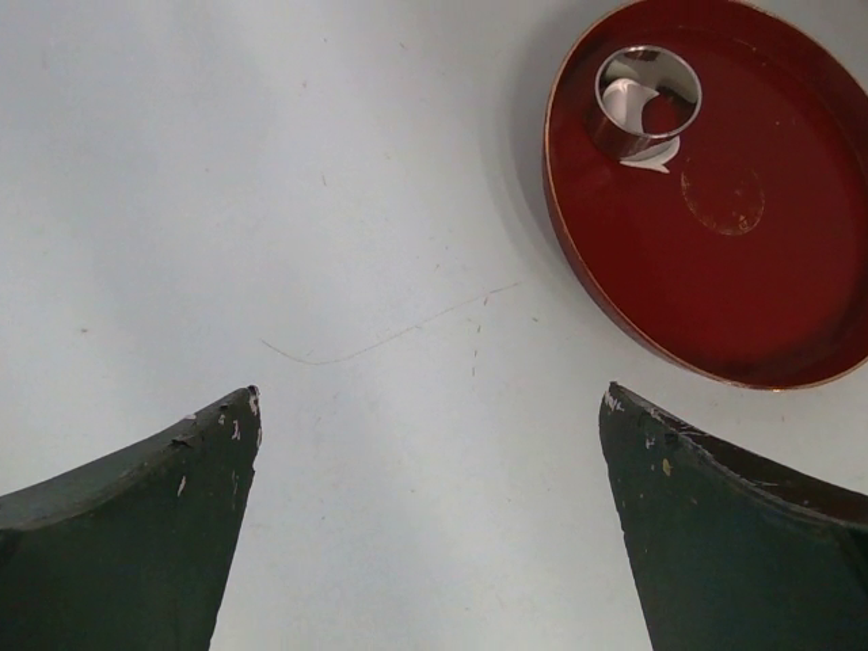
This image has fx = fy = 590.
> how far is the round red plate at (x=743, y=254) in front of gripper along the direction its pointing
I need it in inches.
9.0 inches.
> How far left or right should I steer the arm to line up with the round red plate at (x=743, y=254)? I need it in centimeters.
Right: 22.6 centimeters.
